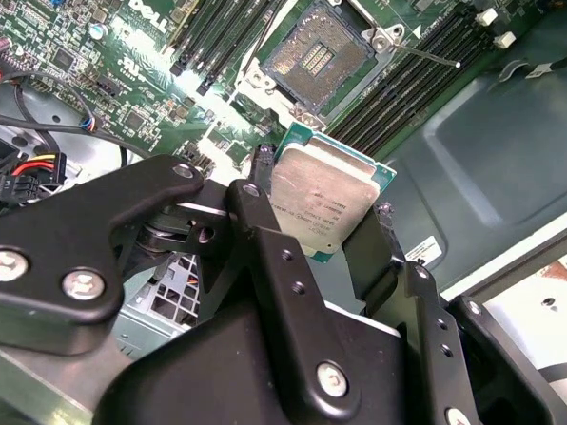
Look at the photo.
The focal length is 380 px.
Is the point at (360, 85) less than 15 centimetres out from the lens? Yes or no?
no
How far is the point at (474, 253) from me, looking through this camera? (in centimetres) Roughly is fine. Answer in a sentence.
The camera is separated from the point at (474, 253) by 18 centimetres.
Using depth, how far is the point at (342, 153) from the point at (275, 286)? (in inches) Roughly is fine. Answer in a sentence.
A string stretched from the point at (342, 153) to the point at (275, 286) would measure 3 inches.
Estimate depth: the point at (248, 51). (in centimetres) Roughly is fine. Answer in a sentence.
The point at (248, 51) sits 25 centimetres from the camera.
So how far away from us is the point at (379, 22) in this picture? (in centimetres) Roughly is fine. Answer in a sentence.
The z-distance from the camera to the point at (379, 22) is 24 centimetres.
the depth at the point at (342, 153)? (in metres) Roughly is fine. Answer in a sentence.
The point at (342, 153) lies at roughly 0.14 metres from the camera.
